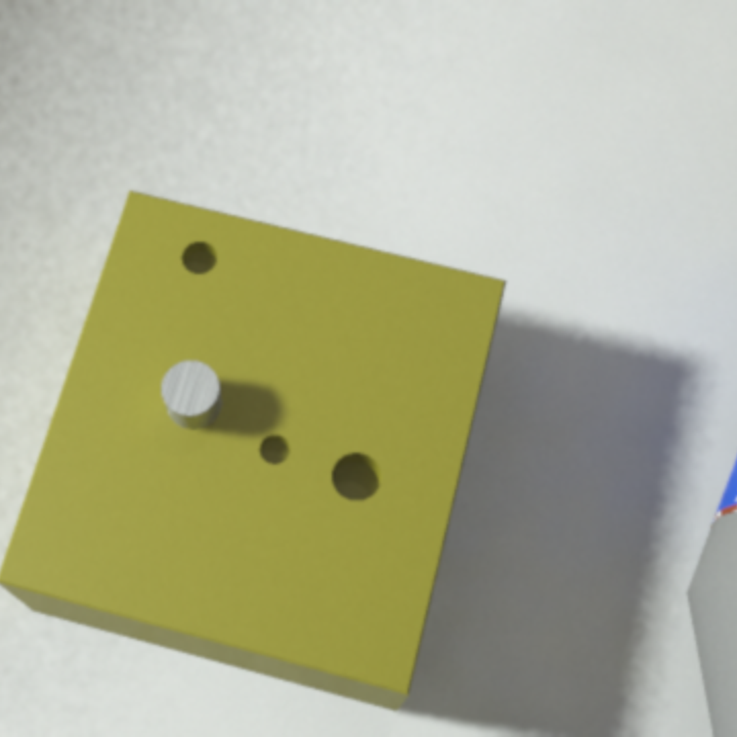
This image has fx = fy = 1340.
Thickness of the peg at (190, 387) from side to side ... 1.1 centimeters
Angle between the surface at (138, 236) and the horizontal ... 0 degrees
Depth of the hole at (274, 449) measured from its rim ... 0.4 centimeters
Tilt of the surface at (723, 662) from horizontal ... 73 degrees
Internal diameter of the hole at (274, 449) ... 0.6 centimeters
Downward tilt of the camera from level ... 71 degrees
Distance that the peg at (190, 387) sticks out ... 1.0 centimeters
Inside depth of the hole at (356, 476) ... 0.7 centimeters
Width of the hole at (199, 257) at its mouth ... 0.7 centimeters
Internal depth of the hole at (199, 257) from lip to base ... 0.5 centimeters
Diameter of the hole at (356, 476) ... 1.0 centimeters
